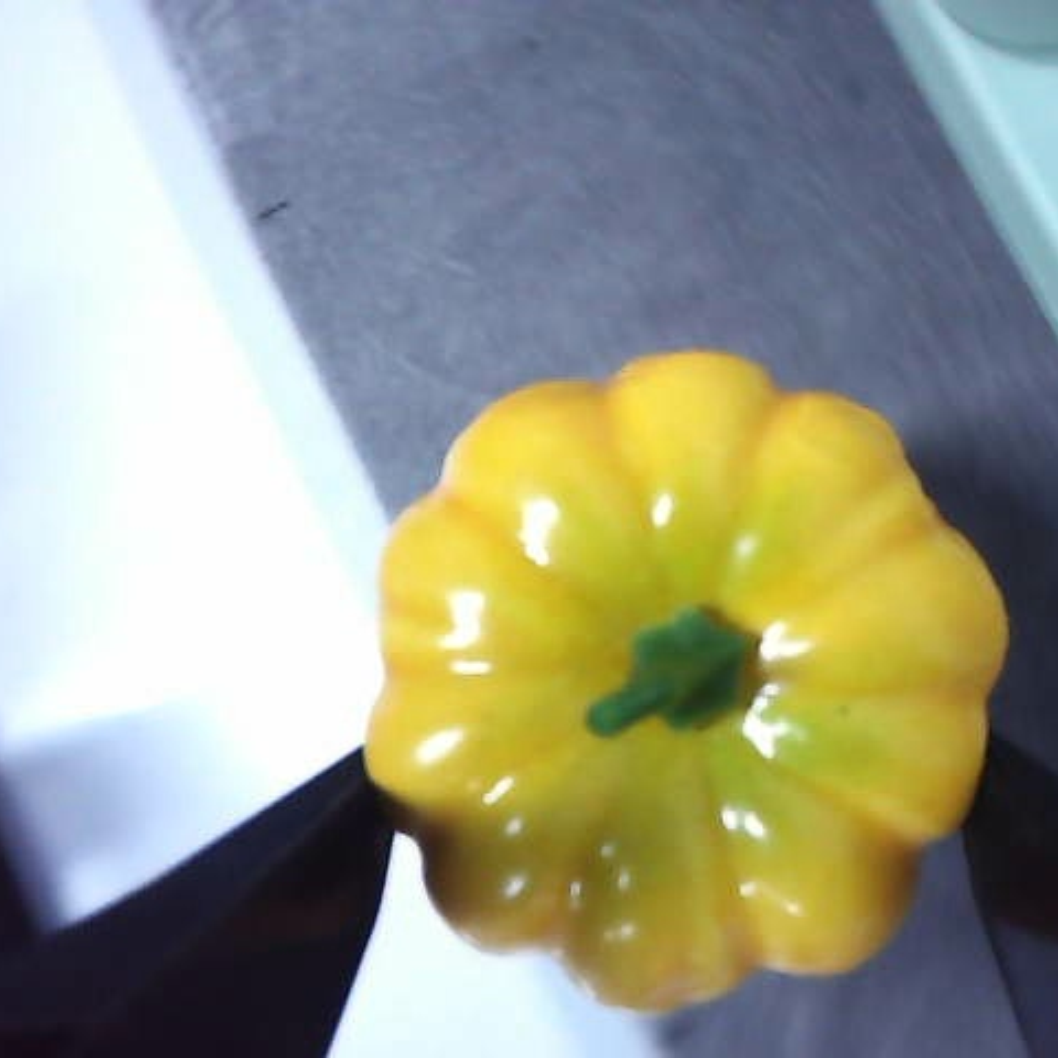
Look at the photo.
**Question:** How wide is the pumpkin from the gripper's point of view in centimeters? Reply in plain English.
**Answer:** Width-wise, the pumpkin comes in at 6.9 cm.

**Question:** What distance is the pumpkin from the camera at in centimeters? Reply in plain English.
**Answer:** By my estimate, the pumpkin is 10.3 cm from the camera.

